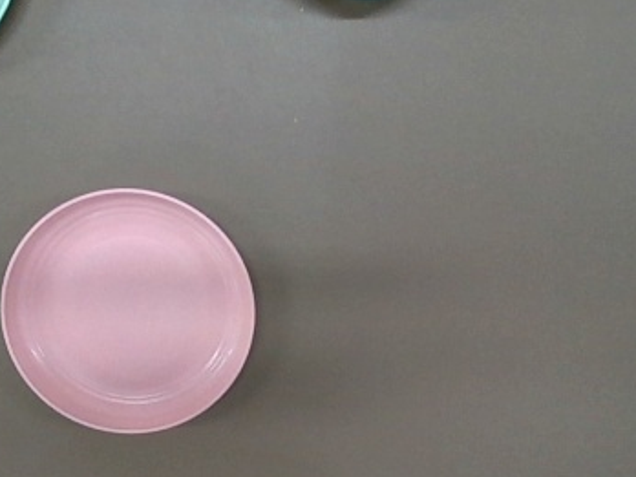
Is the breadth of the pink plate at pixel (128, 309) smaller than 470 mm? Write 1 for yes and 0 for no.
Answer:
1
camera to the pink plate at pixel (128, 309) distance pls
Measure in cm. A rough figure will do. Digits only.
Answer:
58
